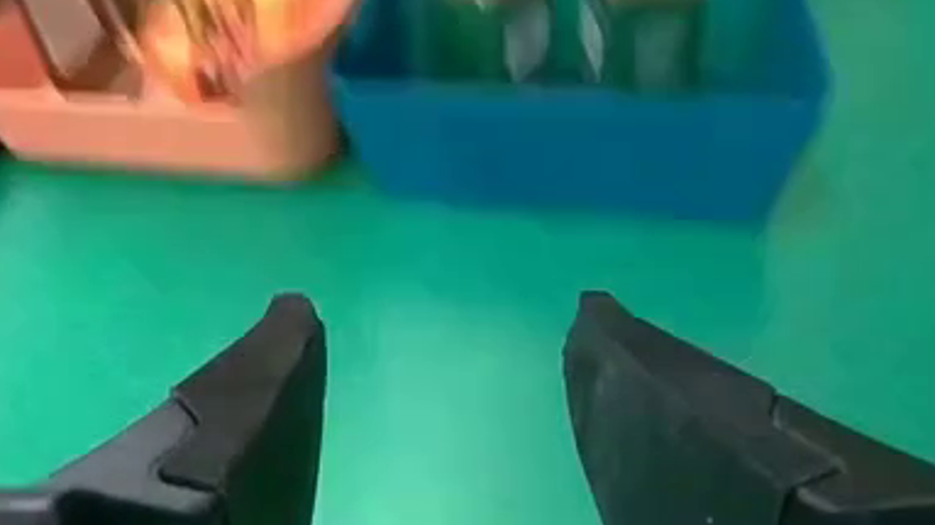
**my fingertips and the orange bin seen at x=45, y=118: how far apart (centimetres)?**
32.3

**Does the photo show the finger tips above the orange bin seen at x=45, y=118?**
no

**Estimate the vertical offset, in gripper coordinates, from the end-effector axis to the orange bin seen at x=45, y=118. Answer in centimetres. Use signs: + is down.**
3.8

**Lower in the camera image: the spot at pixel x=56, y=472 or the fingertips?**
the spot at pixel x=56, y=472

